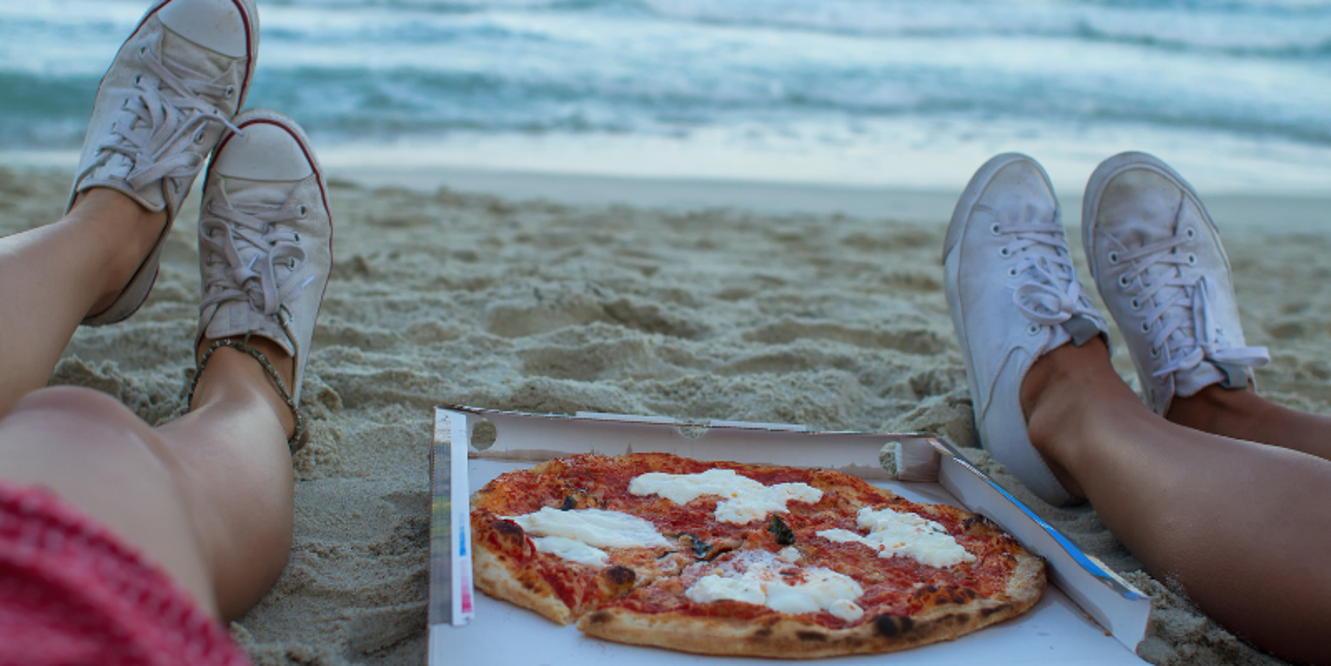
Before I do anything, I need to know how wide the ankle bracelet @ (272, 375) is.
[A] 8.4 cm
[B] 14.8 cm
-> [A] 8.4 cm
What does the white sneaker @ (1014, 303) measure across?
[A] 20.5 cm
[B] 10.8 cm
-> [B] 10.8 cm
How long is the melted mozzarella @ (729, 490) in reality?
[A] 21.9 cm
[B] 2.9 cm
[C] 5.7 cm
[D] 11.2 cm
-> [D] 11.2 cm
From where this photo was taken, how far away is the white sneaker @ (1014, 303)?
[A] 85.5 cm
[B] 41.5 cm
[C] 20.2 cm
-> [A] 85.5 cm
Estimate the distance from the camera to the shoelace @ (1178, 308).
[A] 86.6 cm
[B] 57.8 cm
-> [A] 86.6 cm
